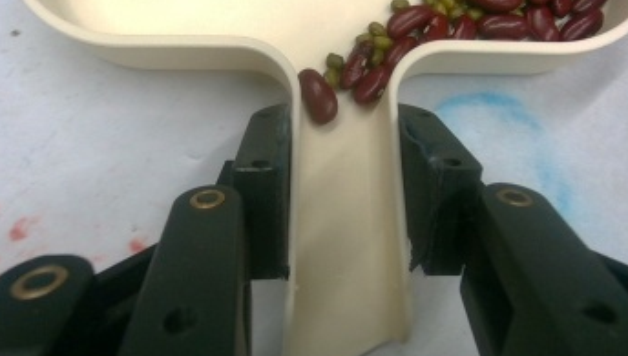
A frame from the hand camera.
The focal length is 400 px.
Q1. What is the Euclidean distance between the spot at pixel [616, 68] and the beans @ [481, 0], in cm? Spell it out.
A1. Five centimetres

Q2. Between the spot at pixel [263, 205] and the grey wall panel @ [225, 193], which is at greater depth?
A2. Grey wall panel not found

